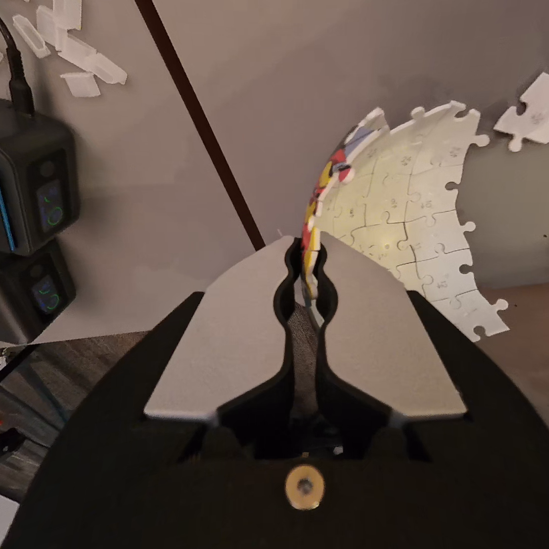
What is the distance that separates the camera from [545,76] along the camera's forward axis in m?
0.12

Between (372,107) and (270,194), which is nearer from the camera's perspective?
(372,107)

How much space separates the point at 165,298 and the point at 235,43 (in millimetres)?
208

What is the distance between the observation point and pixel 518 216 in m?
0.17

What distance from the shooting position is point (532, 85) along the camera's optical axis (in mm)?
127

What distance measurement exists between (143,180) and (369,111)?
0.495 feet

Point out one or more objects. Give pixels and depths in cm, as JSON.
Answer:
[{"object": "grey table", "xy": [297, 23], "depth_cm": 13.7}, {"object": "part-built puzzle ball", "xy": [409, 215], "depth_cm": 17.1}]

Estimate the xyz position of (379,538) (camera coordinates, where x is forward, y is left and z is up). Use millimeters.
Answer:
(44, -15, -36)

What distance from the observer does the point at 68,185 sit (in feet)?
0.73

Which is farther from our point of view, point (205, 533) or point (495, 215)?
point (495, 215)

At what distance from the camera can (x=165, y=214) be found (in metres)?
0.24

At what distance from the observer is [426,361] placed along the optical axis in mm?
71

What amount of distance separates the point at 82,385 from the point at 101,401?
235.1 cm

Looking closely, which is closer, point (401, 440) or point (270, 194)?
point (401, 440)

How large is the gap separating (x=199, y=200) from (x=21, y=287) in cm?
14.6

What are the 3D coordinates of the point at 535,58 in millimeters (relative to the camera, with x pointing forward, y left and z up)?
(122, -111, 91)

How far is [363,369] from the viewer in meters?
0.07

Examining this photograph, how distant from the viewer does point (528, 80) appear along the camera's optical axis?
128 mm
